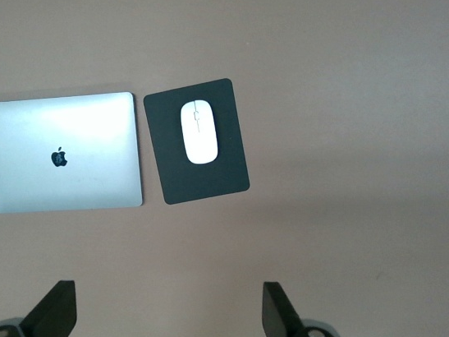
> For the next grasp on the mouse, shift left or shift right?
right
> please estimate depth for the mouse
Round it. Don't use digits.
twenty-two inches
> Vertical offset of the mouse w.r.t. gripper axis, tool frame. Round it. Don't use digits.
up by four inches
